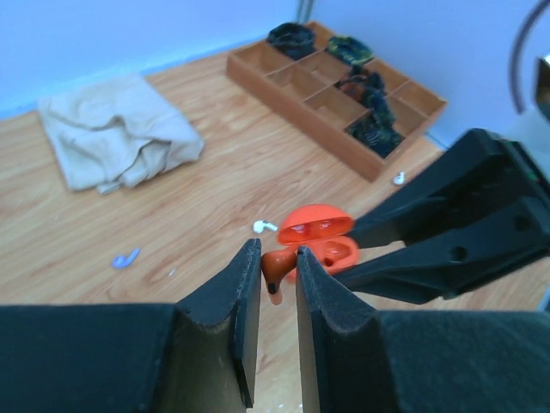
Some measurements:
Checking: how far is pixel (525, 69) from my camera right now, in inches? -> Estimated at 22.0 inches.
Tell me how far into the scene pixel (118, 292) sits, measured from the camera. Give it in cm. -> I'd estimate 37.6 centimetres.
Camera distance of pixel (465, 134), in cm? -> Around 18.6 centimetres.
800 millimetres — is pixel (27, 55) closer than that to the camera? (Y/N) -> Y
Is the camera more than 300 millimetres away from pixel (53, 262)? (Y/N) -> Y
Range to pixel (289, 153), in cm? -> 55.5 centimetres from the camera.
